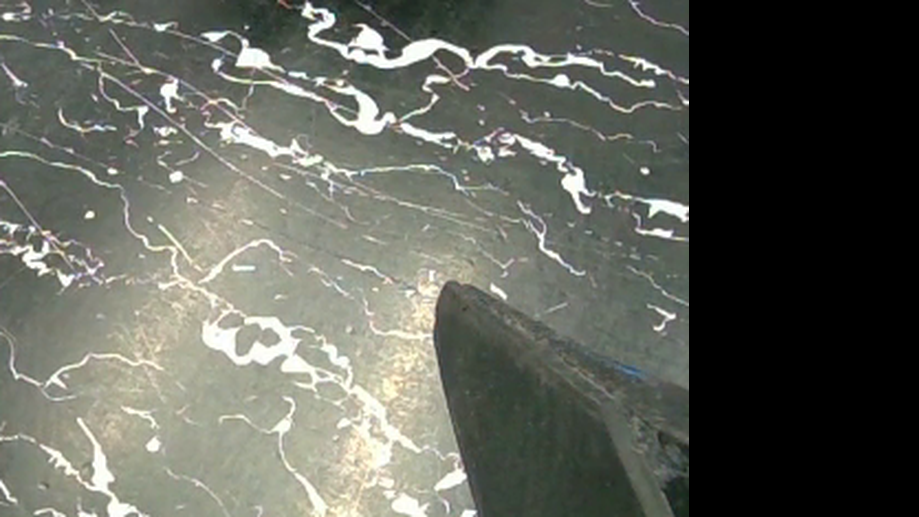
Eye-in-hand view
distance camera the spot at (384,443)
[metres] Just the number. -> 0.368
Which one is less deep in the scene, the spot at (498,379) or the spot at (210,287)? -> spot at (498,379)
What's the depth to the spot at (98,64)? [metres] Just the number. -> 0.474
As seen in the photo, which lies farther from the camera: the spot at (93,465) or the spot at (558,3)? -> spot at (558,3)
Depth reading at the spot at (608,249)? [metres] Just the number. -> 0.395
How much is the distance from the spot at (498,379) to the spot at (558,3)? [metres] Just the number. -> 0.369
